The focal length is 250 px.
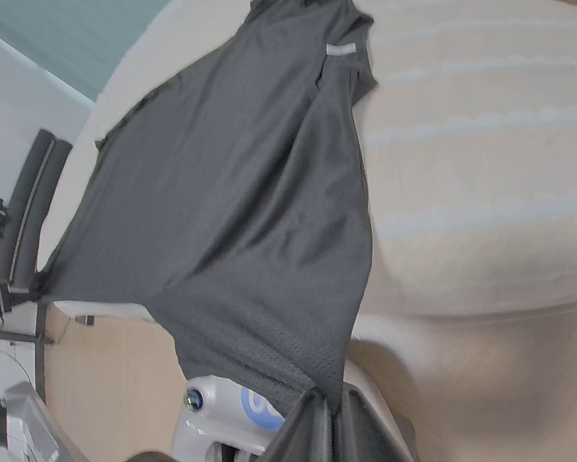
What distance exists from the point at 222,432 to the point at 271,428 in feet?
0.349

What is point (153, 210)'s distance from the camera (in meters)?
0.296

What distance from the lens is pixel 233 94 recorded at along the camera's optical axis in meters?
0.321

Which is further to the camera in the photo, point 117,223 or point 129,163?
point 129,163

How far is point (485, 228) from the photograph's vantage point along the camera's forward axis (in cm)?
14.8

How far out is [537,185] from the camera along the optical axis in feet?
0.427

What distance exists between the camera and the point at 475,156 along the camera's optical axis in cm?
15.7

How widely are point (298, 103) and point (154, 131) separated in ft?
0.971

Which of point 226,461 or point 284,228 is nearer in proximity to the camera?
point 284,228

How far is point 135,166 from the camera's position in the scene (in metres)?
0.395

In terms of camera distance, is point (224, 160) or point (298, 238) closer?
point (298, 238)

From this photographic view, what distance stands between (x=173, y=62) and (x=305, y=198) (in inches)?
22.33

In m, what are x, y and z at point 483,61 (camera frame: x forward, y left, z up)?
(0.177, -0.181, 0.172)

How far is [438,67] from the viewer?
0.649 feet

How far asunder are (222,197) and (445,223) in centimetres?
19.2

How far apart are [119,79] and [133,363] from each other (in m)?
1.096

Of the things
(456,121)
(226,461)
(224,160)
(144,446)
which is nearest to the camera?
(456,121)

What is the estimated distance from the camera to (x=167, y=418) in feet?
2.380

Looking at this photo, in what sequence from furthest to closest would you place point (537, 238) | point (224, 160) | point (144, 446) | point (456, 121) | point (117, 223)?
1. point (144, 446)
2. point (117, 223)
3. point (224, 160)
4. point (456, 121)
5. point (537, 238)

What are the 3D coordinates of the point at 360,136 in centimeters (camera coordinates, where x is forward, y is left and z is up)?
(20.9, -6.1, 8.3)

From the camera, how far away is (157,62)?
23.22 inches

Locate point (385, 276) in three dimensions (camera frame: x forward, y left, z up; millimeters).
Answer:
(188, -77, -35)

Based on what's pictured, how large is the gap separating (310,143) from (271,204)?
2.31 inches
